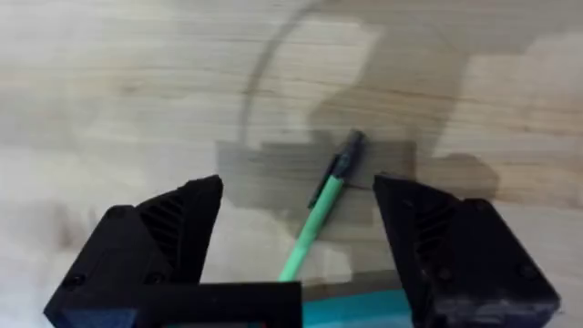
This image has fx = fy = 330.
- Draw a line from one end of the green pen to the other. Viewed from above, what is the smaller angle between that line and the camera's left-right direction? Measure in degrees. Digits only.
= 65
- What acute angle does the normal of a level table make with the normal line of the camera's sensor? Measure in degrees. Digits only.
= 20
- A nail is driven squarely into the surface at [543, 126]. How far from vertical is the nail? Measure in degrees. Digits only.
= 0
